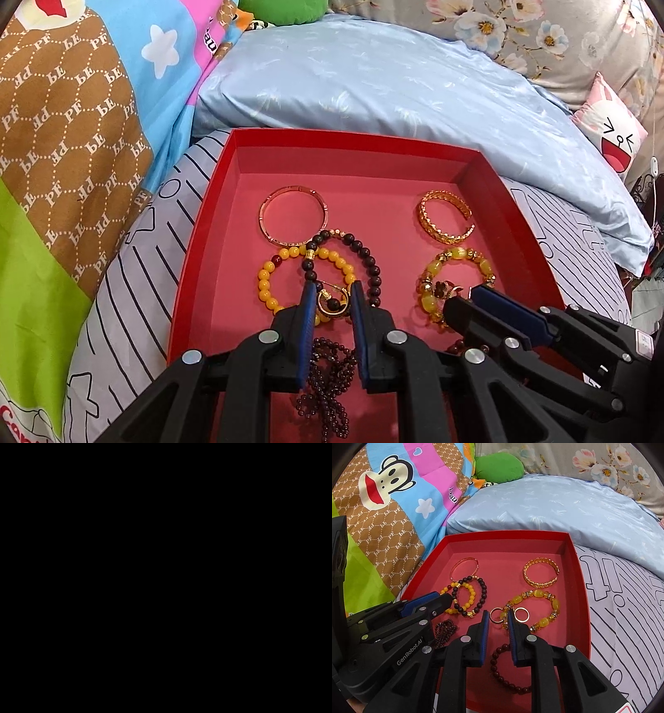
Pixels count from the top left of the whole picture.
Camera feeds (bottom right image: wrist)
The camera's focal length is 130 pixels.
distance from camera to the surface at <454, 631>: 15.8 cm
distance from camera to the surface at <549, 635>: 13.6 cm
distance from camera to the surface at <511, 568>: 21.5 cm
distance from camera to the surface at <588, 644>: 7.9 cm
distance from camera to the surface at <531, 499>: 33.5 cm
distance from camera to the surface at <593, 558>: 19.4 cm
